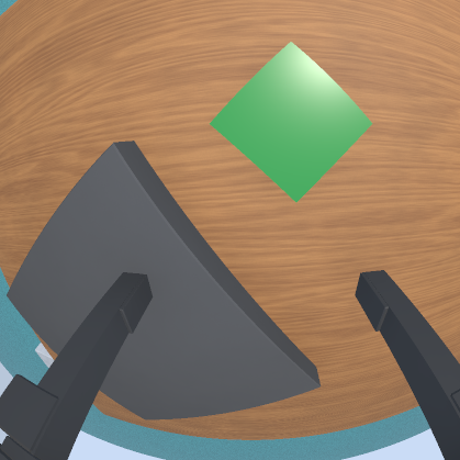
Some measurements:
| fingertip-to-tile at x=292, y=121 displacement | right by 17 mm, up by 78 mm, forward by 15 mm |
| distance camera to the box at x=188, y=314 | 114 mm |
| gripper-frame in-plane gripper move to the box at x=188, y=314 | left by 35 mm, down by 18 mm |
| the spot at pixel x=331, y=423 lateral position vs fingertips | right by 103 mm |
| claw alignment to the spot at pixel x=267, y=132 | right by 6 mm, up by 72 mm |
